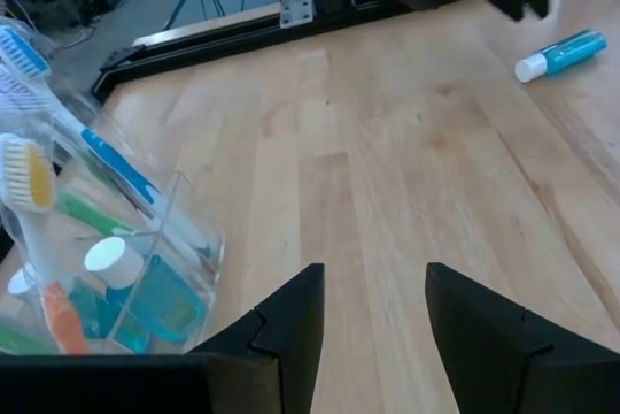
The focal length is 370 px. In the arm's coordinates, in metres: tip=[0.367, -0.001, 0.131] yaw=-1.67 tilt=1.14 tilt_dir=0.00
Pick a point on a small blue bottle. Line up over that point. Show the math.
Small blue bottle: pixel (578, 47)
Going straight down, the gripper lands: below the picture
Error right in the picture: about 0.210 m
Error up in the picture: about 0.308 m
Picture right, in the arm's axes = (cos(yaw), sin(yaw)) = (cos(-1.67), sin(-1.67)) = (-0.099, -0.995)
Picture up, in the arm's axes = (-sin(yaw), cos(yaw)) = (0.995, -0.099)
Move = error right * picture right + error up * picture up = 0.210 * (-0.099, -0.995) + 0.308 * (0.995, -0.099) = (0.286, -0.239) m
Goal = tip + move = (0.367, -0.001) + (0.286, -0.239) = (0.653, -0.240) m
Length of the move = sqrt(0.286^2 + (-0.239)^2) = 0.373 m
Lined up before the move (within 0.02 m)? 0.373 >= 0.02, so no
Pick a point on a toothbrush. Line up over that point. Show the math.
Toothbrush: pixel (23, 171)
Going straight down, the gripper lands: below the picture
Error right in the picture: about -0.133 m
Error up in the picture: about 0.049 m
Picture right, in the arm's axes = (cos(yaw), sin(yaw)) = (cos(-1.67), sin(-1.67)) = (-0.099, -0.995)
Picture up, in the arm's axes = (-sin(yaw), cos(yaw)) = (0.995, -0.099)
Move = error right * picture right + error up * picture up = -0.133 * (-0.099, -0.995) + 0.049 * (0.995, -0.099) = (0.062, 0.127) m
Goal = tip + move = (0.367, -0.001) + (0.062, 0.127) = (0.429, 0.126) m
Length of the move = sqrt(0.062^2 + 0.127^2) = 0.141 m
Lined up before the move (within 0.02 m)? 0.141 >= 0.02, so no
